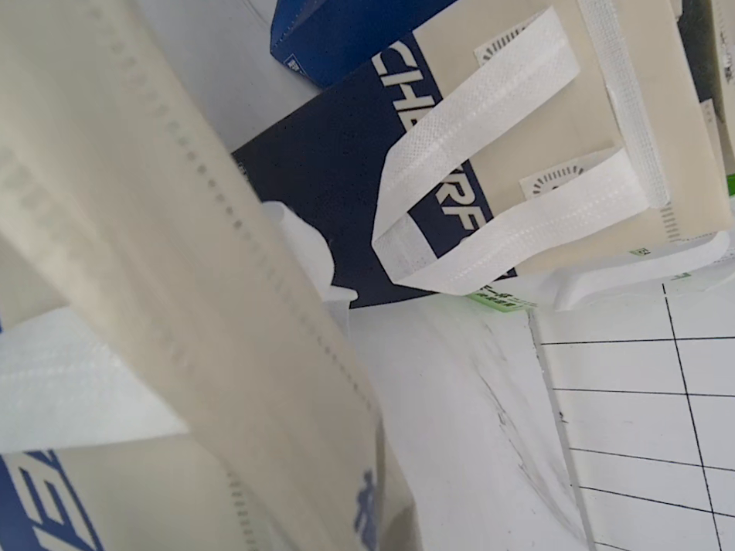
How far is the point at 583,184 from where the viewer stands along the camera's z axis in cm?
21.2

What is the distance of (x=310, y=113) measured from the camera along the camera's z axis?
29.0 centimetres

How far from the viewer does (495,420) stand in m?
0.531

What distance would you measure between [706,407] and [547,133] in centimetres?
44.0

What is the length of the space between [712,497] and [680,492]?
0.104ft

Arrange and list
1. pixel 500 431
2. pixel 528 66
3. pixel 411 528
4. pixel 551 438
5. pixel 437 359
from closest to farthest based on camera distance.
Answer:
1. pixel 411 528
2. pixel 528 66
3. pixel 437 359
4. pixel 500 431
5. pixel 551 438

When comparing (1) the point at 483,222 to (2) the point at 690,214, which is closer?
(2) the point at 690,214

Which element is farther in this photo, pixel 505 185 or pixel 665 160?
pixel 505 185

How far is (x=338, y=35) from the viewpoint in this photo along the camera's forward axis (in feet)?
1.208

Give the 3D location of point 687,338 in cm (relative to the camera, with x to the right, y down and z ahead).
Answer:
(31.8, 5.9, 50.9)

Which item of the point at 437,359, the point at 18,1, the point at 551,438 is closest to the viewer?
the point at 18,1

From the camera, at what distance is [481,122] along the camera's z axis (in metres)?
0.215

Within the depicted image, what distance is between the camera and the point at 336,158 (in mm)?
292

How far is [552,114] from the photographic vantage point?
0.696ft

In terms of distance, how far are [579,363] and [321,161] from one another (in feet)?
1.445

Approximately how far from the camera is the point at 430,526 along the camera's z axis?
1.492 feet

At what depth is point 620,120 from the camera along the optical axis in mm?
201

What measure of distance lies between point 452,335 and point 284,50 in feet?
0.909

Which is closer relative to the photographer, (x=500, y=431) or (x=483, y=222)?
(x=483, y=222)

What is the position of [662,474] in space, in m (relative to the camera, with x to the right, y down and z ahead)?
(0.331, 0.208, 0.564)

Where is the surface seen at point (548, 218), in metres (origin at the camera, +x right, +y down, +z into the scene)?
(0.079, -0.023, 0.227)

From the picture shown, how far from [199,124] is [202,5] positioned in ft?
1.151

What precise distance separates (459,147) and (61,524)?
0.187 meters
